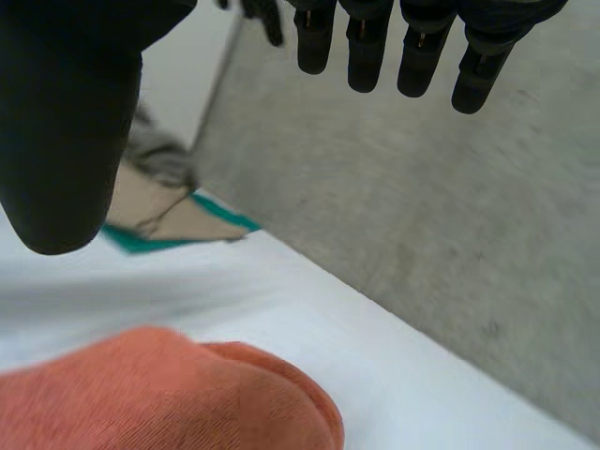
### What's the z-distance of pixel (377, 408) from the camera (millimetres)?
400 millimetres

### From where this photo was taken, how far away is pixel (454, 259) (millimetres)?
625 millimetres

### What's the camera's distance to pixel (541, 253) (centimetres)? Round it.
56 centimetres

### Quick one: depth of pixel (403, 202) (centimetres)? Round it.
67 centimetres

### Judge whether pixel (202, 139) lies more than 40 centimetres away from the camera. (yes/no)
yes

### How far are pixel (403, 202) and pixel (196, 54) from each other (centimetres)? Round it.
58 centimetres

